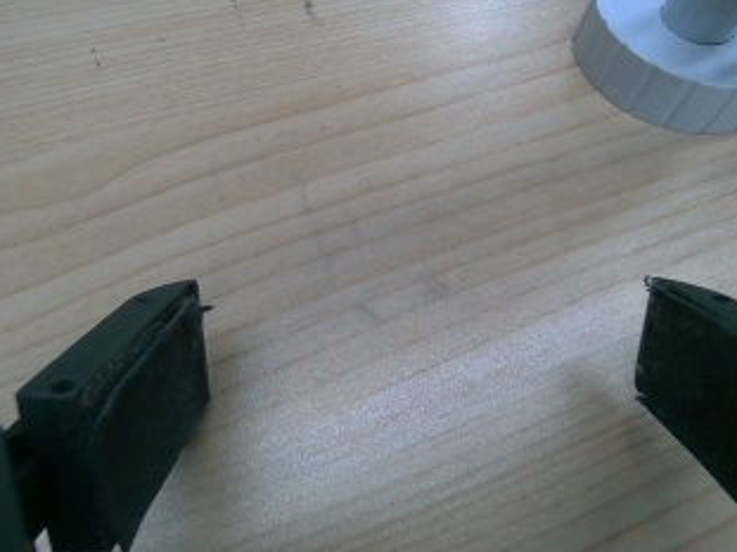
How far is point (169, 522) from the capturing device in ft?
0.301

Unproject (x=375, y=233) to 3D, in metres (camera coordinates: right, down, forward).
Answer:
(0.002, -0.010, 0.120)

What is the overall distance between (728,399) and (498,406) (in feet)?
0.134

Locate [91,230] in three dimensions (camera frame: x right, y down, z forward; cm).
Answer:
(-6.4, -1.0, 11.8)

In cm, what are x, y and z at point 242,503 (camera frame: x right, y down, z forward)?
(-2.3, 4.2, 9.4)

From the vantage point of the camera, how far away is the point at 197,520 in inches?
3.63

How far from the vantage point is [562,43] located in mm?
152

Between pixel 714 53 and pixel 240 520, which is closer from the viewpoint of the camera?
pixel 240 520

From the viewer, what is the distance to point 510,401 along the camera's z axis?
4.08 inches

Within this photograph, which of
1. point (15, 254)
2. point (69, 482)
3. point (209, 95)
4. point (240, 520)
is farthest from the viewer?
point (209, 95)

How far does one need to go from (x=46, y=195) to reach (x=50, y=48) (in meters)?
0.052

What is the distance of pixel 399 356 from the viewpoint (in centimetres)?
10.7

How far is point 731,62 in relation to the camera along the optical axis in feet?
0.427

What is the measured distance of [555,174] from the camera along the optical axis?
0.130 metres

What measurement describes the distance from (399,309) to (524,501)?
4.4cm

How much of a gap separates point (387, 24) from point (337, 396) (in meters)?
0.112

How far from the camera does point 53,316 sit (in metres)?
0.109

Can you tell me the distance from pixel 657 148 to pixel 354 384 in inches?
3.99

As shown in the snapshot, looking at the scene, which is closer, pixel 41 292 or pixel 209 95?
pixel 41 292

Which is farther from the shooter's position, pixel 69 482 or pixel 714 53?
pixel 714 53

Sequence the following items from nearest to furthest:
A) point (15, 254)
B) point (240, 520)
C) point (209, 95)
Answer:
point (240, 520), point (15, 254), point (209, 95)

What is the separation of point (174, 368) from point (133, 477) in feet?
0.052

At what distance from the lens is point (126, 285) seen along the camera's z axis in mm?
113
